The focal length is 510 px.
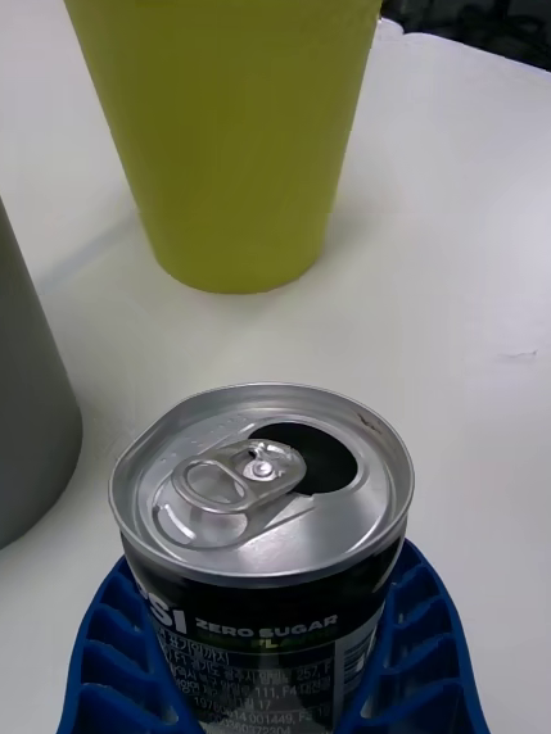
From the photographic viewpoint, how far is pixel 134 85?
27.6 cm

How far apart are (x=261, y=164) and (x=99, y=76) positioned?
4.10 inches

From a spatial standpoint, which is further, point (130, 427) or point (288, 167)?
point (130, 427)

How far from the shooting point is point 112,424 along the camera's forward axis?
34.4 cm

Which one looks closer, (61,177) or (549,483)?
(549,483)

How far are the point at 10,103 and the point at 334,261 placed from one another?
17.21 inches

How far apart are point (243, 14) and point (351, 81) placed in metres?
0.091

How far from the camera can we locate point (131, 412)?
35.0 centimetres

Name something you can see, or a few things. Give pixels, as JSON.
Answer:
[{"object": "can", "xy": [262, 570]}]

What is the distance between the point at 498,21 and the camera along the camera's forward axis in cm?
249.2

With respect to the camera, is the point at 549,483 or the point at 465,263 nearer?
the point at 549,483

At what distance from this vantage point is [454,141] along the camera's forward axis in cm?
55.4

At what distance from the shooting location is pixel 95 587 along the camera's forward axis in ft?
0.926

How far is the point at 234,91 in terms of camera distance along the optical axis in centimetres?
26.8

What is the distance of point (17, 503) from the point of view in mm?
276

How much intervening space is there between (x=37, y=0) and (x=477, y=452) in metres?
0.872

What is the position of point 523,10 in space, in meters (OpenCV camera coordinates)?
(1.225, -1.761, 2.513)

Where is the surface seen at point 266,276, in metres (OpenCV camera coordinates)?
(-0.007, -0.071, 0.402)
